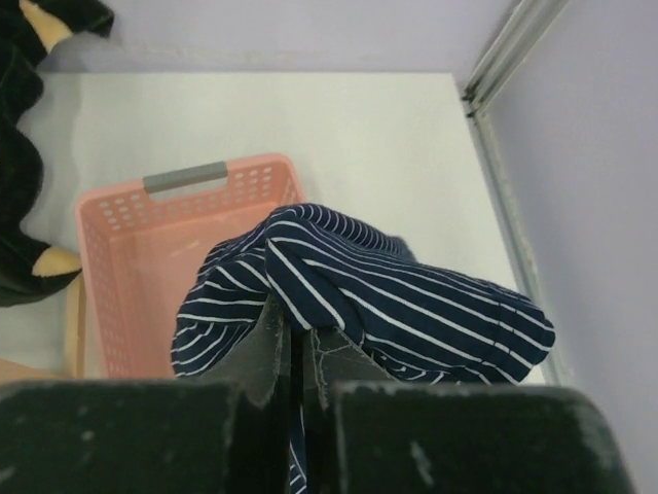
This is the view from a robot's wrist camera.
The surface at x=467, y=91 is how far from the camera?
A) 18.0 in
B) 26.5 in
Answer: B
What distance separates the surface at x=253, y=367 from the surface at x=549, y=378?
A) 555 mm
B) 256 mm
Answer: A
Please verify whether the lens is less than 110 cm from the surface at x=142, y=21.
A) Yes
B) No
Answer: A
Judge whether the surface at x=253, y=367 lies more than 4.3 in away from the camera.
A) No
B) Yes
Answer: A
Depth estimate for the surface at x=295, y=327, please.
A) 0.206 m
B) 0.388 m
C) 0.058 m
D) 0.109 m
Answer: D
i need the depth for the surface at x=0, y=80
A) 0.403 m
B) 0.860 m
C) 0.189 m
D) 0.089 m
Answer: A
